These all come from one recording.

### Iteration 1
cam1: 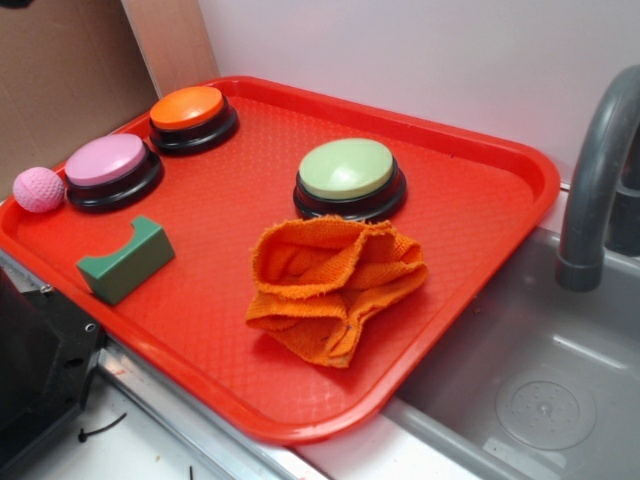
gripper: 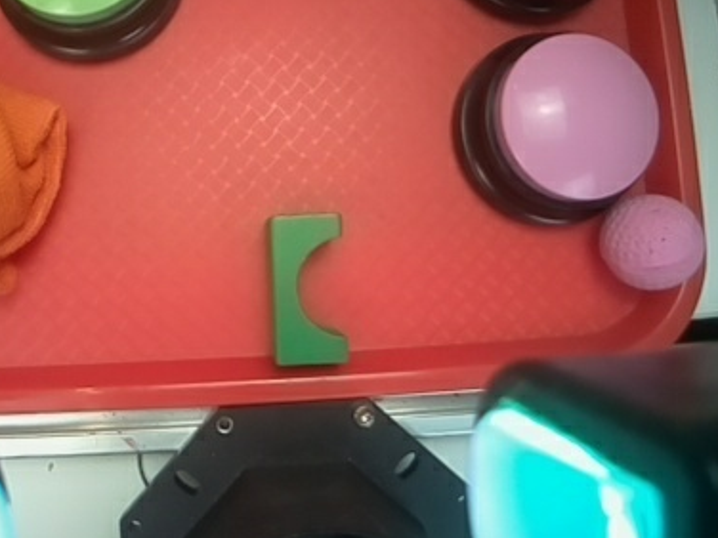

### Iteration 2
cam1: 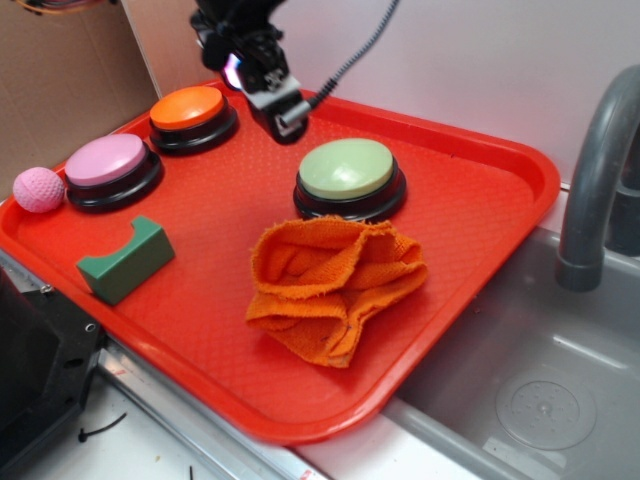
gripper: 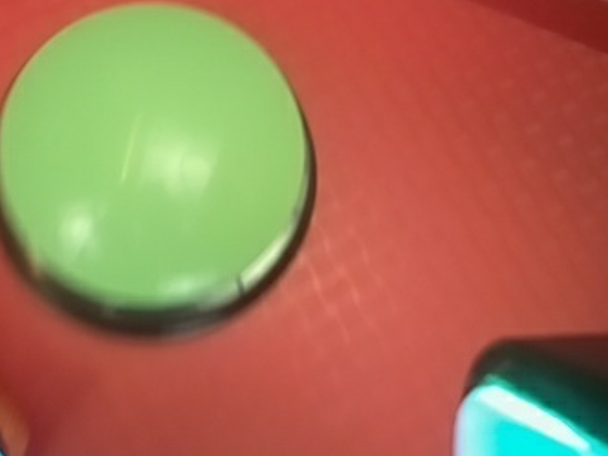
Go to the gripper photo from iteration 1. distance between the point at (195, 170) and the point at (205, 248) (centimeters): 3.6
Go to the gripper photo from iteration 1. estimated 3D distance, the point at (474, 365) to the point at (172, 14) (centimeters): 20.5
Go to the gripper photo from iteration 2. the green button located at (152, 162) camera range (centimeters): 13.3
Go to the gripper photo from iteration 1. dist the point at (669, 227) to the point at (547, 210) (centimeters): 5.1
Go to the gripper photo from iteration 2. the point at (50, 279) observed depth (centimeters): 13.1
